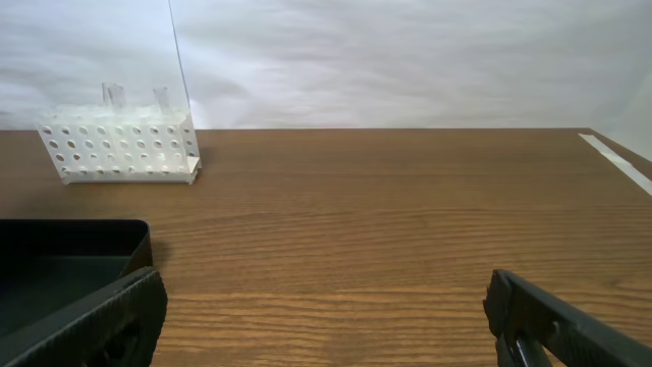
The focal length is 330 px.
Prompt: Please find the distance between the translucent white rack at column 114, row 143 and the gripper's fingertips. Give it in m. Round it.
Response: ~0.43 m

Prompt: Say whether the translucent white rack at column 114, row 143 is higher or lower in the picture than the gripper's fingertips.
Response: higher

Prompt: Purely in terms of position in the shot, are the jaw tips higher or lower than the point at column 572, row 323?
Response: higher

